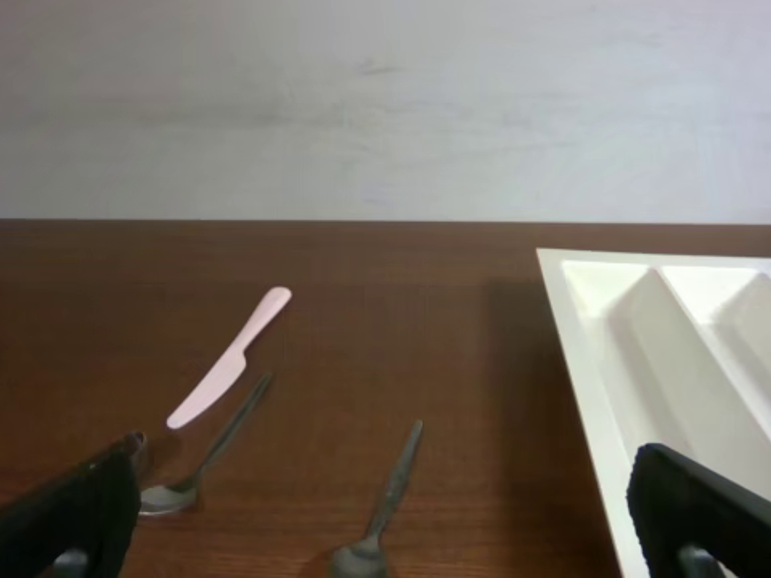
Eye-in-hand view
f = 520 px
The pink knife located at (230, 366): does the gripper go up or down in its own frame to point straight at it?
down
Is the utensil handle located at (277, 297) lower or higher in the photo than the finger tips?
higher
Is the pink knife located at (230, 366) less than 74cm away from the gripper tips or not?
yes
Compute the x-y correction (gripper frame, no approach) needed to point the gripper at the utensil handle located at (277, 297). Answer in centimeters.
9.8cm to the left, then 13.6cm down
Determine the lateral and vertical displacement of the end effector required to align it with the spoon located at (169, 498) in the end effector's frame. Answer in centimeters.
11.7cm to the left, then 15.2cm down
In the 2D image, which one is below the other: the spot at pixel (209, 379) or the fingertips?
the fingertips
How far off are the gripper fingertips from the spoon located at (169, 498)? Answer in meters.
0.232m
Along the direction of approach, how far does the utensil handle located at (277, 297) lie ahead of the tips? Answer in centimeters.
33.8cm
